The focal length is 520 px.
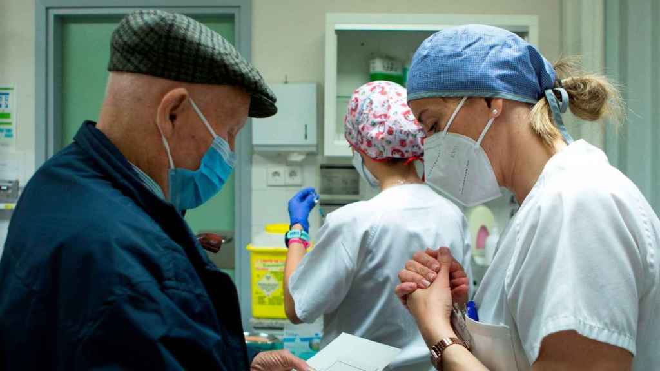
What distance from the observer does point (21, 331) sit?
628 mm

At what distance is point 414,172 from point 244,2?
1549mm

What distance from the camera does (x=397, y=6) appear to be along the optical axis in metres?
2.58

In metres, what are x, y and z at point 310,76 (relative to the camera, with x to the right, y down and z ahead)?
(-0.10, -0.54, 2.58)

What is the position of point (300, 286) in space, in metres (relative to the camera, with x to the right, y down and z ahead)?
(-0.08, 0.26, 1.36)

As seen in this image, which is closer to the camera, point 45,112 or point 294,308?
point 294,308

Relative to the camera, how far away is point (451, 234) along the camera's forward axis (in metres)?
1.39

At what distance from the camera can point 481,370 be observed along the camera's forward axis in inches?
34.1

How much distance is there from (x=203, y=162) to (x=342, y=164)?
171cm

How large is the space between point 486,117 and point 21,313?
0.79m

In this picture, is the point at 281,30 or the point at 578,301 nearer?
the point at 578,301

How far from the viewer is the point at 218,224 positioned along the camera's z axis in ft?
9.07

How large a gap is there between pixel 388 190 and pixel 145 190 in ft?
2.54

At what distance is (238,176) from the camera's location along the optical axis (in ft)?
8.55

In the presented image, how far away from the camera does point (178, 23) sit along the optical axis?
759mm

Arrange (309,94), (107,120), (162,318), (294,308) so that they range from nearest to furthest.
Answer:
(162,318)
(107,120)
(294,308)
(309,94)

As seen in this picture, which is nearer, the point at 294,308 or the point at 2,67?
the point at 294,308

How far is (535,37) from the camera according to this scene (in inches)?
87.9

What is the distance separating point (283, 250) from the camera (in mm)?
2211

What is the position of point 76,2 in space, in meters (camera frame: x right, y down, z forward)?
(-1.27, -0.92, 2.61)

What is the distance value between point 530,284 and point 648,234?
18 cm

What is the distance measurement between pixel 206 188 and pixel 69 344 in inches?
15.6

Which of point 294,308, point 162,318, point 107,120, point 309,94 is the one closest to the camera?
point 162,318
